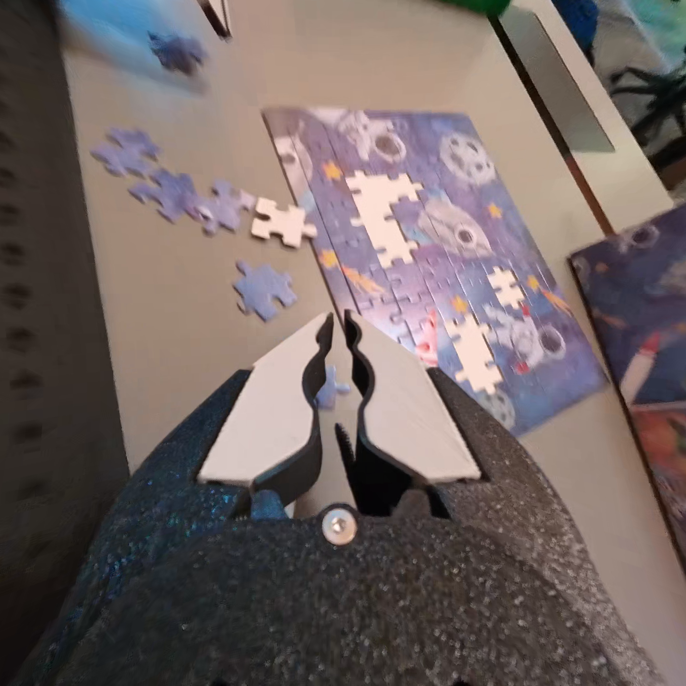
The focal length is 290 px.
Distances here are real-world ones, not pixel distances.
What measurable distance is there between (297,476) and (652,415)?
30.8 centimetres

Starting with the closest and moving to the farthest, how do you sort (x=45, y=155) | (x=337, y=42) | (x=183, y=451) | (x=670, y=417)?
(x=183, y=451) < (x=45, y=155) < (x=670, y=417) < (x=337, y=42)

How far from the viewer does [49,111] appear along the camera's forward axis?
0.163 m

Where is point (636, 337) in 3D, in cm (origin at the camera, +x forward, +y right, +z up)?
(24.1, 24.6, 0.4)

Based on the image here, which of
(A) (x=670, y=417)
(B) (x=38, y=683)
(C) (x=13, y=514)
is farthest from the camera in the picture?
(A) (x=670, y=417)

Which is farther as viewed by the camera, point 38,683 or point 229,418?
point 229,418

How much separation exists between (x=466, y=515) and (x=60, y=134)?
26.2 centimetres

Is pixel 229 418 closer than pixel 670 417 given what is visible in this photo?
Yes

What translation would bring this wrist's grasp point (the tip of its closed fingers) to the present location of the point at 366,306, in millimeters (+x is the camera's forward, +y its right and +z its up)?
(50, 17, 10)

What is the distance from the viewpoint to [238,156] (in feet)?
0.677

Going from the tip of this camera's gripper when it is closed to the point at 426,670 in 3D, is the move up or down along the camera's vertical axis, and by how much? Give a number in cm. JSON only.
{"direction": "down", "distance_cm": 5.7}

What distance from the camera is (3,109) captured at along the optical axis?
0.488 ft

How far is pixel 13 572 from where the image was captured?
4.06 inches

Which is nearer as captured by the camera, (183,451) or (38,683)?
(38,683)

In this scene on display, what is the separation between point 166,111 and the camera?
7.87 inches

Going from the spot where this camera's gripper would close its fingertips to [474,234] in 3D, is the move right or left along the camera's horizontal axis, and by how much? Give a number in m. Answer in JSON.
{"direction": "right", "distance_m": 0.117}

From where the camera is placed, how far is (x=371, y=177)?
0.238 metres

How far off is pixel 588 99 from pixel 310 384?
1.894 ft

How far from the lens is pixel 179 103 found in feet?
0.671

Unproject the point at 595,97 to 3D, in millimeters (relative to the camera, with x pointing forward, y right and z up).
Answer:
(404, 354, 345)

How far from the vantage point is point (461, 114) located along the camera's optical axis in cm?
29.9

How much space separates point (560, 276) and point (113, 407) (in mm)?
357

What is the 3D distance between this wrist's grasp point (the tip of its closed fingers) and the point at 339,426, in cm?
6.7

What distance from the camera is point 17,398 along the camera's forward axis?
0.118m

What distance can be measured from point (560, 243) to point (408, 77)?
22.6 cm

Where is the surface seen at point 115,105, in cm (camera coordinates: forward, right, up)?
(19.0, -15.0, 15.6)
